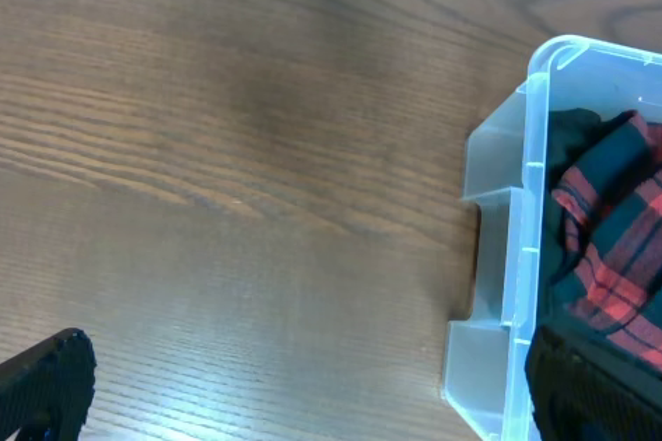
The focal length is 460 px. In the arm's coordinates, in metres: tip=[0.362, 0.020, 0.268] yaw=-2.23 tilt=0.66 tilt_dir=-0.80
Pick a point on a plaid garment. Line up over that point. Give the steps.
Plaid garment: pixel (650, 198)
Spot straight below the gripper: (259, 300)
Error right in the picture ≈ 0.251 m
Error up in the picture ≈ 0.070 m
Picture right, in the arm's axes = (cos(yaw), sin(yaw)) = (cos(-2.23), sin(-2.23)) = (-0.612, -0.790)
Picture up, in the arm's axes = (-sin(yaw), cos(yaw)) = (0.790, -0.612)
Move = error right × picture right + error up × picture up = 0.251 × (-0.612, -0.790) + 0.070 × (0.790, -0.612) = (-0.098, -0.241) m
New position = tip + move = (0.362, 0.020) + (-0.098, -0.241) = (0.264, -0.221) m
Length of the move = √((-0.098)² + (-0.241)²) = 0.260 m
Lined up before moving (within 0.02 m)? 0.260 ≥ 0.02, so no
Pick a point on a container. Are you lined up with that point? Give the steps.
Container: pixel (591, 74)
Spot straight below the gripper: (259, 300)
Error right in the picture ≈ 0.215 m
Error up in the picture ≈ 0.152 m
Picture right, in the arm's axes = (cos(yaw), sin(yaw)) = (cos(-2.23), sin(-2.23)) = (-0.612, -0.790)
Picture up, in the arm's axes = (-sin(yaw), cos(yaw)) = (0.790, -0.612)
Move = error right × picture right + error up × picture up = 0.215 × (-0.612, -0.790) + 0.152 × (0.790, -0.612) = (-0.011, -0.263) m
New position = tip + move = (0.362, 0.020) + (-0.011, -0.263) = (0.351, -0.243) m
Length of the move = √((-0.011)² + (-0.263)²) = 0.263 m
Lined up (within 0.02 m)? 0.263 ≥ 0.02, so no
